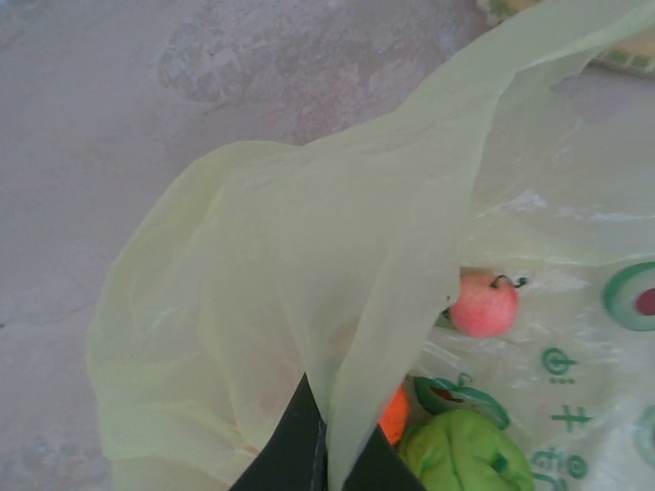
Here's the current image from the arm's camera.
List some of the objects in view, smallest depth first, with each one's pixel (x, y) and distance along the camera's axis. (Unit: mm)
1. green toy vegetable: [460, 449], 213 mm
2. orange toy fruit: [393, 422], 229 mm
3. small red toy apple: [486, 305], 240 mm

